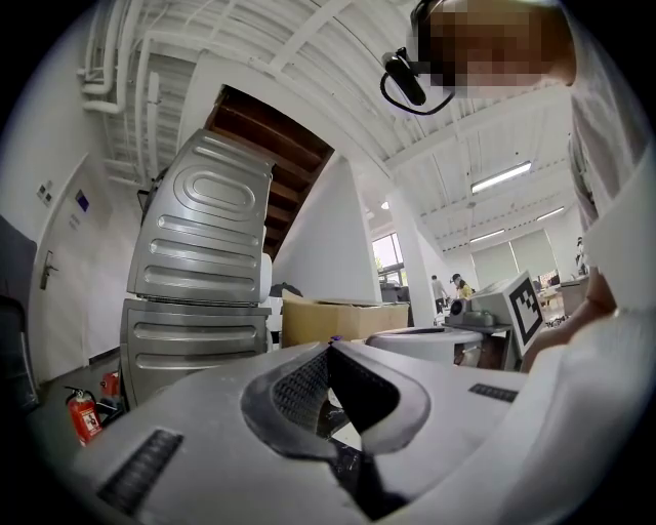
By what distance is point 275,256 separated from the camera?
216.4 centimetres

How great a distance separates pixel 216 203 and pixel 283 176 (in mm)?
1266

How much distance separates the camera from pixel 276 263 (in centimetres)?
224.9

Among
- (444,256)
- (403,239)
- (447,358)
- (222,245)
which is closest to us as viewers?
(447,358)

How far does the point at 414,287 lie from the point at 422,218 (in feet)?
7.770

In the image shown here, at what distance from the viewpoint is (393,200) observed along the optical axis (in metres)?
2.018

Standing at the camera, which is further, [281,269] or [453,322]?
[281,269]

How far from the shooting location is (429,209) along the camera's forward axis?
2941 millimetres

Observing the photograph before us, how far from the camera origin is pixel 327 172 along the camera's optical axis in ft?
5.811

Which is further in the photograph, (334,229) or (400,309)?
(334,229)

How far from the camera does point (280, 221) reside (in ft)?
6.188

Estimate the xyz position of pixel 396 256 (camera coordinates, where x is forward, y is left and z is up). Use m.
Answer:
(5.894, -2.687, 0.217)

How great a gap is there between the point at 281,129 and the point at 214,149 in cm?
101.9

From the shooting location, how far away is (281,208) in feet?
6.111

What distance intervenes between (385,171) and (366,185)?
0.649 metres

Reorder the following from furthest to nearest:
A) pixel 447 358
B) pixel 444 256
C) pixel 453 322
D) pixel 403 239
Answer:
pixel 444 256 → pixel 403 239 → pixel 453 322 → pixel 447 358

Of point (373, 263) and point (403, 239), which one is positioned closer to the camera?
point (373, 263)

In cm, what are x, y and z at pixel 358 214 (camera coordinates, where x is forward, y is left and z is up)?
(133.8, -26.2, 42.6)

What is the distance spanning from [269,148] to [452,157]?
2.473 metres

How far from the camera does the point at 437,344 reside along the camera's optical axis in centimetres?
10.4

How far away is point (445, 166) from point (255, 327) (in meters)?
2.994

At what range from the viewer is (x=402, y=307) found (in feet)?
2.510

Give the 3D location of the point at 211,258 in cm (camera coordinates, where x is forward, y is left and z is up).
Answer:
(48.0, 42.3, 1.2)
